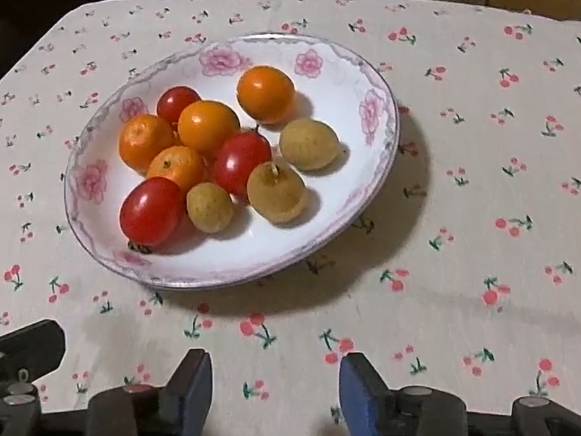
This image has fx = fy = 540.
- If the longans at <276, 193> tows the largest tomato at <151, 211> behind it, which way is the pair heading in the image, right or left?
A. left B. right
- B. right
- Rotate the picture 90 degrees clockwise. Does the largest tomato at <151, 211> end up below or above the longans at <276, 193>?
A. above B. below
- A. above
